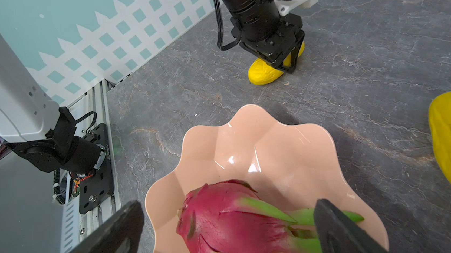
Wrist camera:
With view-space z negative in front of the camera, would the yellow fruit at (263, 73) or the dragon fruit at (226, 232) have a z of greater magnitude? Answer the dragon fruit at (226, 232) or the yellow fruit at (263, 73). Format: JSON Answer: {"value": "the yellow fruit"}
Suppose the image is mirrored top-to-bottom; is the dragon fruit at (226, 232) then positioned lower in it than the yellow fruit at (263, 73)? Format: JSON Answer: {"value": "no"}
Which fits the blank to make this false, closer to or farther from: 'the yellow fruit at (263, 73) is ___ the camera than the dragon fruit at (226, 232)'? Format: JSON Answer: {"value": "closer to"}
